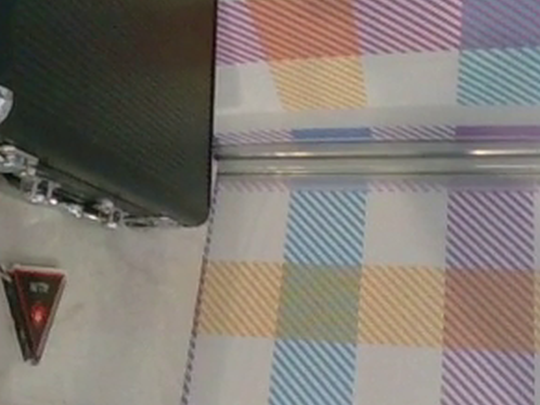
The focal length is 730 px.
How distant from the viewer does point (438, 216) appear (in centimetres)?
80.6

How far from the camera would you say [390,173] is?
2.701ft

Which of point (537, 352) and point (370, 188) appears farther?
point (370, 188)

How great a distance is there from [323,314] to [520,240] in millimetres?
219

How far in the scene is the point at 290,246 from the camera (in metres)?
0.83

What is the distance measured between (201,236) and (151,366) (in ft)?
0.58

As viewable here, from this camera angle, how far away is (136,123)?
42.9 cm

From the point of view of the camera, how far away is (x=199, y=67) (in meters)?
0.55

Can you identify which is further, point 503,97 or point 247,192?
point 247,192

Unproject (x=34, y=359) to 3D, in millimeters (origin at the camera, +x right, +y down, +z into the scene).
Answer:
(-144, 96, 430)

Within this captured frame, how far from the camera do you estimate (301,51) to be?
69.3 centimetres

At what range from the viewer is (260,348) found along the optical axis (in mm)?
782

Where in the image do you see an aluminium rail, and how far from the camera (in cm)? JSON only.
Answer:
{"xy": [518, 162], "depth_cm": 79.0}

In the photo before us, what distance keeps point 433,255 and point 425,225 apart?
3.5 cm

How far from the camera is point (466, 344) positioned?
0.74m

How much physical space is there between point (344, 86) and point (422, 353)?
281mm

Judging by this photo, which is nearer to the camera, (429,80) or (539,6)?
(539,6)

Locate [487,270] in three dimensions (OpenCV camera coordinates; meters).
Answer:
(0.226, 0.072, 0.771)
